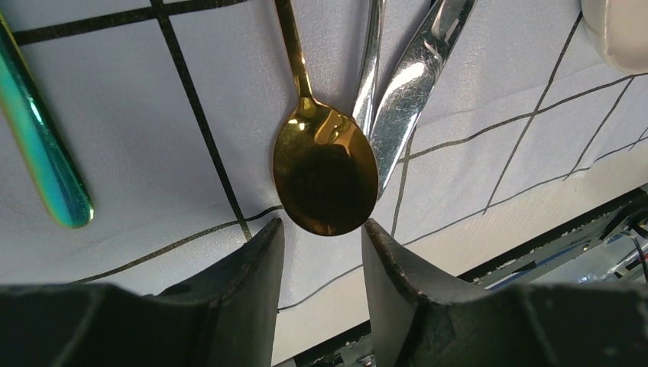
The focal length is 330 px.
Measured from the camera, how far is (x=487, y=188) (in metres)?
0.218

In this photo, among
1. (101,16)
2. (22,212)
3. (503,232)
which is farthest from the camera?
(503,232)

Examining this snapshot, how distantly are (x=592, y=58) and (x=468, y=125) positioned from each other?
76mm

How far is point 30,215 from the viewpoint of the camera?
0.098m

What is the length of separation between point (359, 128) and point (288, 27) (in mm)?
42

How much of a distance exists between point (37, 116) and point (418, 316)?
0.098 m

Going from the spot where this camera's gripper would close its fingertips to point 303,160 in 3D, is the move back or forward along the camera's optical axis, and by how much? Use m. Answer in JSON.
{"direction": "back", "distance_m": 0.029}

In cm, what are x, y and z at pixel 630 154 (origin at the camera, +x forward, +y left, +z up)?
(29.7, -27.7, 2.8)

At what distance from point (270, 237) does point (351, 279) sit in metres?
0.123

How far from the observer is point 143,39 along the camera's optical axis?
80 mm

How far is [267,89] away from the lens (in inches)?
4.06

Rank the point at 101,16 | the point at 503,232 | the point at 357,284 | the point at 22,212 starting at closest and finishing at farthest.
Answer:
1. the point at 101,16
2. the point at 22,212
3. the point at 357,284
4. the point at 503,232

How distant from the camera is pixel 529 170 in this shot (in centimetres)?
22.5

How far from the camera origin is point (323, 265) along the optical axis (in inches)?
7.62

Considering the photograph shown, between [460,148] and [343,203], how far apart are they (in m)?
0.081

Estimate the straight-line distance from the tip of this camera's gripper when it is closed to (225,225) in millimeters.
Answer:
42

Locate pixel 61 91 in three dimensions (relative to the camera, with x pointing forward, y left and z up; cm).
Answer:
(8.0, 6.5, 2.3)

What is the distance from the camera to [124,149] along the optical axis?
9.7 cm

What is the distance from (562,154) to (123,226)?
0.269m

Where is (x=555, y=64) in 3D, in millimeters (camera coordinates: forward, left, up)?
(158, -112, 58)

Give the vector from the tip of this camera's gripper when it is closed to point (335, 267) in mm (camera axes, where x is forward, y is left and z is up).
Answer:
(52, -7, -33)

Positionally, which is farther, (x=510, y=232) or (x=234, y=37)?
(x=510, y=232)

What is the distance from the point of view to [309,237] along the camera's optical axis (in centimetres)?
16.8

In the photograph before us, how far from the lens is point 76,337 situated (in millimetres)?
30

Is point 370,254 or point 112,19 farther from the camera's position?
point 370,254

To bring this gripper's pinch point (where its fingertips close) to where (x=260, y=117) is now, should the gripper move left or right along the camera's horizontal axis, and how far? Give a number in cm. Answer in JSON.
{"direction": "left", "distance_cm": 2.0}
